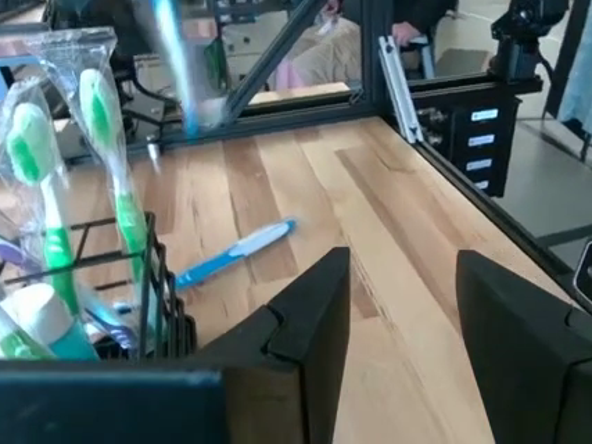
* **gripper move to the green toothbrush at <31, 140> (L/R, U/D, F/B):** Left 0.13 m, up 0.02 m, forward 0.06 m
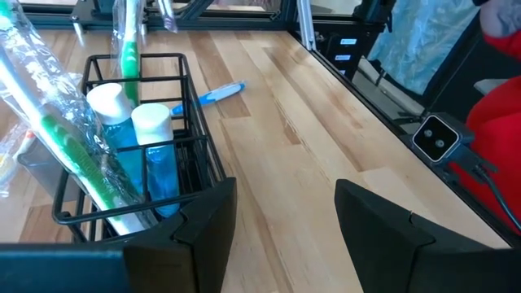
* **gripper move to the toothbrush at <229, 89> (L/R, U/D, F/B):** Left 0.06 m, up 0.01 m, forward 0.28 m
